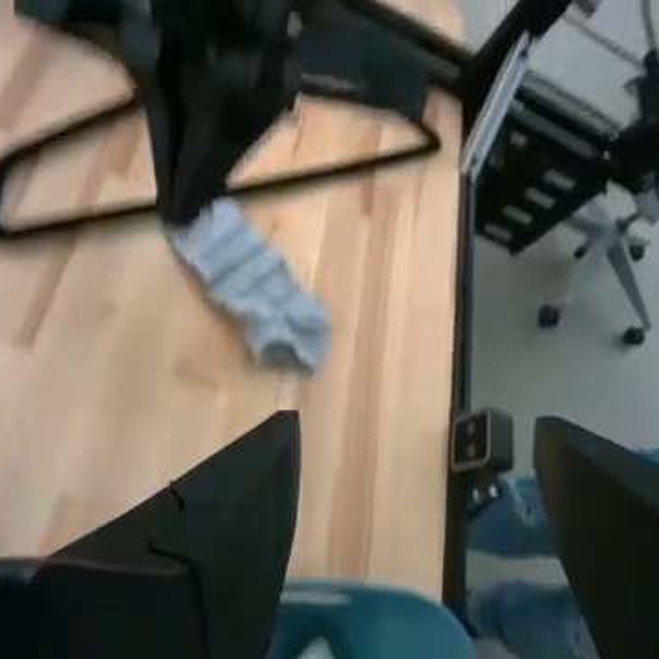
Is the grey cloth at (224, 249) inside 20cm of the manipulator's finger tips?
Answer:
No.
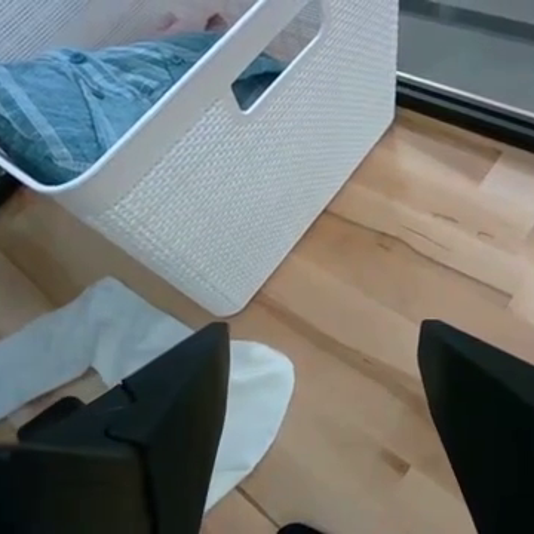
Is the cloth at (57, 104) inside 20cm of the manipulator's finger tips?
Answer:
No.
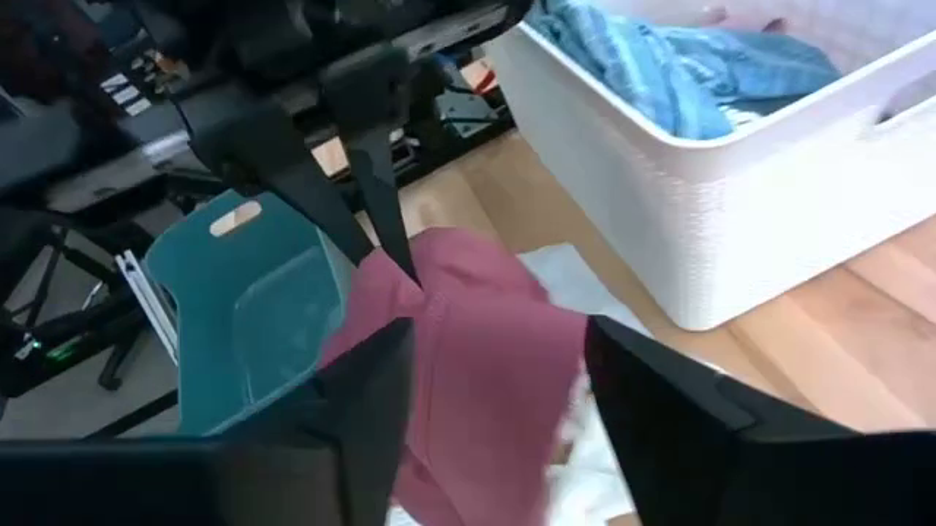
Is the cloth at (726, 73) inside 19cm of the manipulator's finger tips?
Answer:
No.
